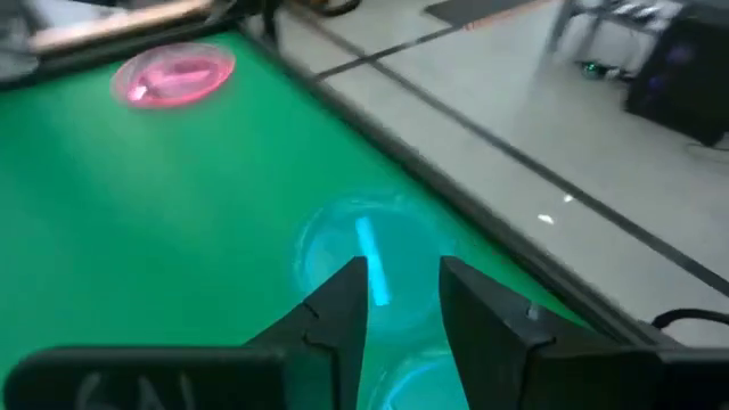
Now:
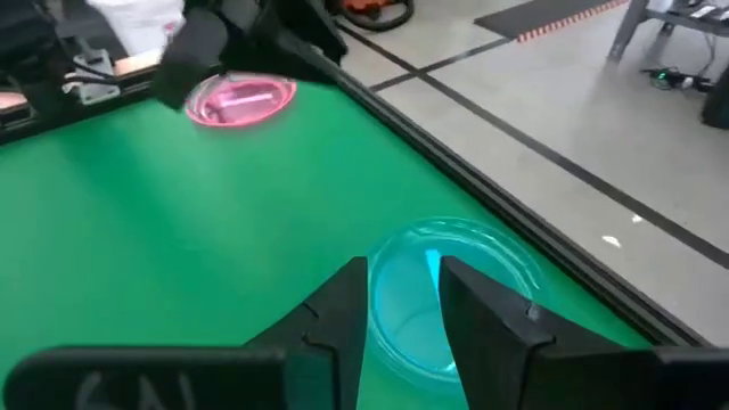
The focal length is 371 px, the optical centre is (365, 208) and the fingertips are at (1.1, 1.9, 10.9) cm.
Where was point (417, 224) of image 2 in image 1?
[349, 195]
